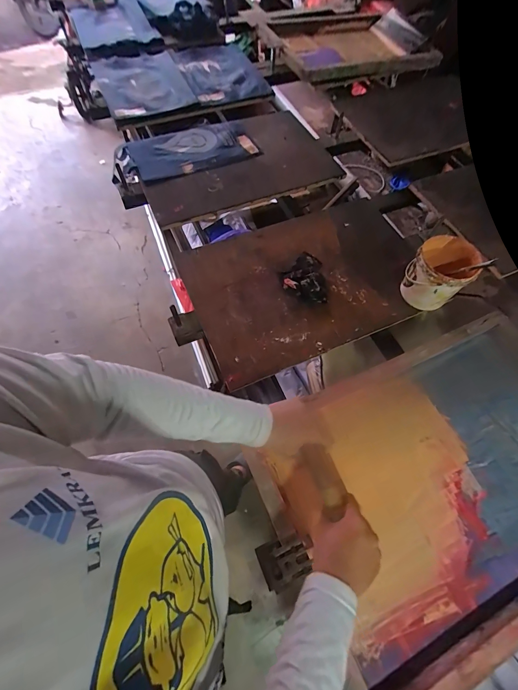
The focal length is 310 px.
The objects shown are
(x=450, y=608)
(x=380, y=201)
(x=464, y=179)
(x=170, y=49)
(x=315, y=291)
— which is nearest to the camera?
(x=450, y=608)

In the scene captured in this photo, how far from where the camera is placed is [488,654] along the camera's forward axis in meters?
0.432

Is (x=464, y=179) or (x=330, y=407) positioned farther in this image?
(x=464, y=179)

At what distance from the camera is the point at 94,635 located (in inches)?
7.14

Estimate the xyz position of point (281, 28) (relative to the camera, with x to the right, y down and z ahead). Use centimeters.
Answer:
(12.2, -171.3, 165.5)

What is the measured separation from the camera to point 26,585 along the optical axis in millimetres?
152

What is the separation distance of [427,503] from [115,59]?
1.865m

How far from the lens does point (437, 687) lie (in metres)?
0.416

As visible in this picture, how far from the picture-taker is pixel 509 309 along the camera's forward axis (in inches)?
82.71

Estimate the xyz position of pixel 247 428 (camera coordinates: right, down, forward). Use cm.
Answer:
(-1.7, 12.3, 45.1)

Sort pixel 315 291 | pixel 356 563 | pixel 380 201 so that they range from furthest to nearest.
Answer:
pixel 380 201, pixel 315 291, pixel 356 563

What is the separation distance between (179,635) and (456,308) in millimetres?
1751

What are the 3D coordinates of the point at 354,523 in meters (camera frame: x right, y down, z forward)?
(0.130, 0.243, 0.415)

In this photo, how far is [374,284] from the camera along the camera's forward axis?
2.578 feet

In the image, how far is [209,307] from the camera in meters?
0.740

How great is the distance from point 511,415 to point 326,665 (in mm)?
582

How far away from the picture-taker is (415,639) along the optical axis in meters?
0.463

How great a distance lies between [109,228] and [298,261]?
1.815 metres

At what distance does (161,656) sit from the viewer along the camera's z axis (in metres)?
0.235

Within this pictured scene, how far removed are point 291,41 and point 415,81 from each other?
661mm

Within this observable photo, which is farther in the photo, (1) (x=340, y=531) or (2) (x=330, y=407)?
(2) (x=330, y=407)

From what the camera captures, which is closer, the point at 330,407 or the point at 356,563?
the point at 356,563

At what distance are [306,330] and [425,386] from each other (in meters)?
0.275
